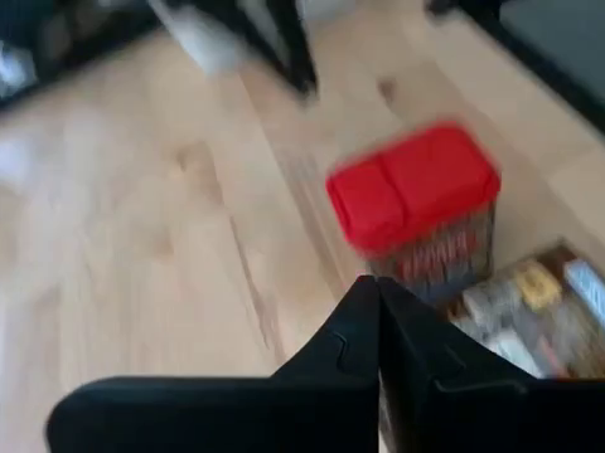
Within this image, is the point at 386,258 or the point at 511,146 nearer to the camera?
the point at 386,258

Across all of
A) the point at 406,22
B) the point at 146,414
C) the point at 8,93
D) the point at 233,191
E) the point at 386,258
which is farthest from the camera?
the point at 8,93

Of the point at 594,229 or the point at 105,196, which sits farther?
the point at 105,196

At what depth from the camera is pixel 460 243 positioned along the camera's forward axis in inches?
6.76

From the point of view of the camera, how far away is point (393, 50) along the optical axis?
12.90 inches

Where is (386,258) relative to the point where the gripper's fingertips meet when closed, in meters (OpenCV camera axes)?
(0.014, -0.007, 0.055)

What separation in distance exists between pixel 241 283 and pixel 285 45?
0.483ft

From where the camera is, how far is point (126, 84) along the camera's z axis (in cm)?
44.4

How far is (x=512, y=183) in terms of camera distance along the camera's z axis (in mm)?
232

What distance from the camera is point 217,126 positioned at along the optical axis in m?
0.356

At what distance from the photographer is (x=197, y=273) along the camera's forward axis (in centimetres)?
28.2

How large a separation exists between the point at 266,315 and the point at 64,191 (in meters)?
0.250

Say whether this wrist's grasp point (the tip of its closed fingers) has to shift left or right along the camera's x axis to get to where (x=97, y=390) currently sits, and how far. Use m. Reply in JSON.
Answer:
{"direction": "left", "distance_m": 0.037}

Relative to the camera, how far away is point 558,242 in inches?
7.65

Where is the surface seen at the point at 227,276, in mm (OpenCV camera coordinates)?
(-48, 33, 272)

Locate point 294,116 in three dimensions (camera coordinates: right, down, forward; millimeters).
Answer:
(-6, -88, 329)

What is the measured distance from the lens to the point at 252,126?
1.114ft

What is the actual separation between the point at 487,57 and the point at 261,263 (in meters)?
0.221

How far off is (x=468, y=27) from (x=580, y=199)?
0.577ft

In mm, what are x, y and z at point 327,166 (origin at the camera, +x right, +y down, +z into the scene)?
(18, -42, 290)

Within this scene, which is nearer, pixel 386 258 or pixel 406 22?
pixel 386 258

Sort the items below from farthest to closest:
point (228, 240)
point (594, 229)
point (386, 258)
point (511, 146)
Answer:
point (228, 240) > point (511, 146) > point (594, 229) > point (386, 258)

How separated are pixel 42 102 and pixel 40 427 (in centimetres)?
37.2

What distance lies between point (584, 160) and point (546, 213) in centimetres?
4.3

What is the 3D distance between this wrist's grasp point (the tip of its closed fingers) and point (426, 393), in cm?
4.6

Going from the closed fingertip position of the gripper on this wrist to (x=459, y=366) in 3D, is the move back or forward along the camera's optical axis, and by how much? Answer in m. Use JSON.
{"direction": "back", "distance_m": 0.049}

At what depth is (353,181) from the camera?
17.1 centimetres
